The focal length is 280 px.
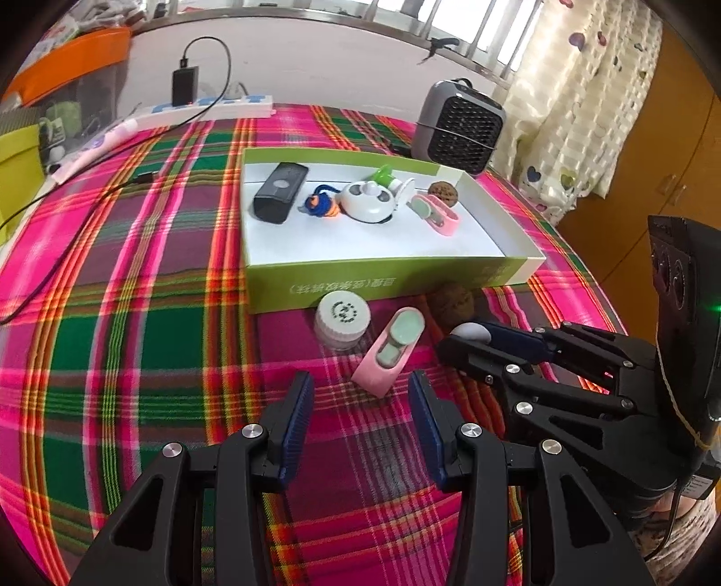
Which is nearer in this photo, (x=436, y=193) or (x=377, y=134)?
(x=436, y=193)

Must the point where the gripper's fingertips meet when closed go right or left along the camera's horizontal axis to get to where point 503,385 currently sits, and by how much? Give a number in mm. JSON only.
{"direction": "right", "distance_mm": 67}

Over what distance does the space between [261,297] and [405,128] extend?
0.513 m

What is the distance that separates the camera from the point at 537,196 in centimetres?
68.3

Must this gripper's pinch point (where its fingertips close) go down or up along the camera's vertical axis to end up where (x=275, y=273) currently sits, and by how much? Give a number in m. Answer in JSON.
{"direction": "up", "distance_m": 0.050}

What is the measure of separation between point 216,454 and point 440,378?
122 mm

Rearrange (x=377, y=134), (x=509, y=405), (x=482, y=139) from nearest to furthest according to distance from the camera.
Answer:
(x=509, y=405), (x=482, y=139), (x=377, y=134)

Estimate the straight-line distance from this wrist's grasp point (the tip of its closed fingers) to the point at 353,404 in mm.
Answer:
13

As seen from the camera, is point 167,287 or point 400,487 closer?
point 400,487

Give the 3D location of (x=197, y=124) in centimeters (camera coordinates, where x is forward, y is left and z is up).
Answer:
(29.2, 24.2, 26.9)

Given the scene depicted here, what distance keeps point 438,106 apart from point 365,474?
1.207 feet

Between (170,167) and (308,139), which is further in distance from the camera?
(308,139)

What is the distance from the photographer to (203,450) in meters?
0.070

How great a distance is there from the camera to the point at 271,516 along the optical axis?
0.287ft

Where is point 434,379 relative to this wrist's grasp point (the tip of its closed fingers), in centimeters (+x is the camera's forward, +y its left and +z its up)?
(1.8, -4.2, -0.6)

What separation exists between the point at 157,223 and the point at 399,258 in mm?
179

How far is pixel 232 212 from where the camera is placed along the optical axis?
0.616ft

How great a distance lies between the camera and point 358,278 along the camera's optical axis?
14.6cm

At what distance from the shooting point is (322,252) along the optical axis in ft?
0.604

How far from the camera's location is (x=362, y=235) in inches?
8.15

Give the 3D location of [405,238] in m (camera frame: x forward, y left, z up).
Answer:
(0.218, -0.036, 0.055)

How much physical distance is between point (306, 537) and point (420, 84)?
0.771m

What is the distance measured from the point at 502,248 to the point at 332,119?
0.356 metres

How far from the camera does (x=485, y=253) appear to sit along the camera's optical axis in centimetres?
24.2

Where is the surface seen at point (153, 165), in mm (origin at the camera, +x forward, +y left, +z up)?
(207, 222, 152)

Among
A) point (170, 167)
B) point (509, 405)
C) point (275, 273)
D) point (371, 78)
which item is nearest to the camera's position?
point (509, 405)

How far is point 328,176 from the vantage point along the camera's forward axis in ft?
0.781
